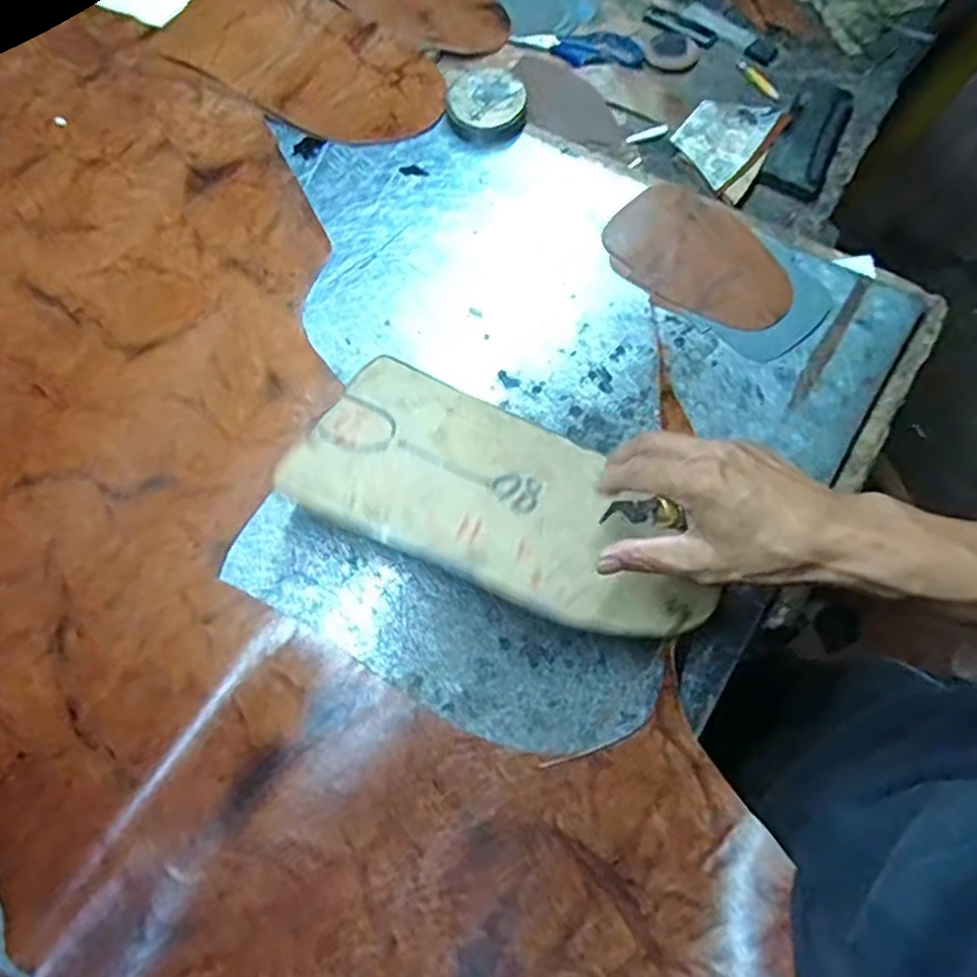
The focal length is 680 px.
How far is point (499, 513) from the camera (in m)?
0.481
